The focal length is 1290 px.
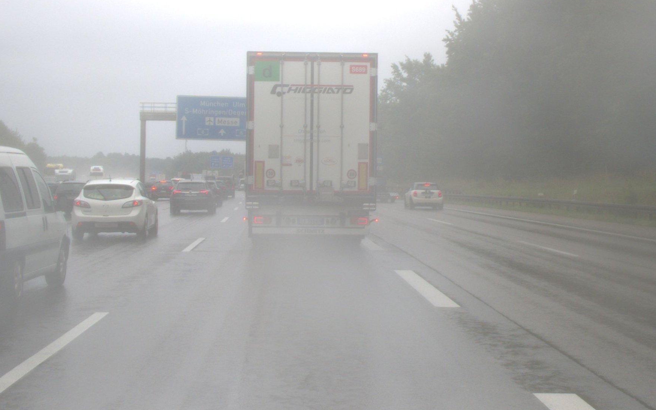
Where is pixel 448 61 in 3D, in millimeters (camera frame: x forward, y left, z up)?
(25320, -2364, 2799)

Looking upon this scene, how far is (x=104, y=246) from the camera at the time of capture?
29898 millimetres

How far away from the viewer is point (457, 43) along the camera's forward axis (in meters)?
25.2

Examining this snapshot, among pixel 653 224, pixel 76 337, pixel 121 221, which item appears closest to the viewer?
pixel 76 337

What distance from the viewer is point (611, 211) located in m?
59.4

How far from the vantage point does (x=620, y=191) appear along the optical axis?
205 ft

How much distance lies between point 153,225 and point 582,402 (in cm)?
2199

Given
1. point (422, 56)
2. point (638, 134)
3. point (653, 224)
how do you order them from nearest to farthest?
point (422, 56), point (653, 224), point (638, 134)

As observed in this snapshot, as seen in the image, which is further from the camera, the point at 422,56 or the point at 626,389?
the point at 422,56

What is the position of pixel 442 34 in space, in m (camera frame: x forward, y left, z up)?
(25.06, -2.22, 3.29)

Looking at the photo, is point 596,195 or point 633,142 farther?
point 633,142

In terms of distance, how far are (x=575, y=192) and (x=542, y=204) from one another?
120 inches

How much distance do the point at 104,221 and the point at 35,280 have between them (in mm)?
14698

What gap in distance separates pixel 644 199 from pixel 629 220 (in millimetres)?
1458

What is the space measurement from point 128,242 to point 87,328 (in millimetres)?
17261

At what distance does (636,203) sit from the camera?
54955 millimetres

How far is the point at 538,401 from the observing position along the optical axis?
8.70m

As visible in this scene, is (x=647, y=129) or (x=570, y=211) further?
(x=647, y=129)

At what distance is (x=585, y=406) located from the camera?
28.7 ft

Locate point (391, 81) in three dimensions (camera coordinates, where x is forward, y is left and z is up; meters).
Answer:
(25.28, -1.25, 2.42)

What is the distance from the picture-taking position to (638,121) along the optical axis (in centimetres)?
7948

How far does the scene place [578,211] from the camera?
62604 mm

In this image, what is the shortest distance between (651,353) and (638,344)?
2.45 feet
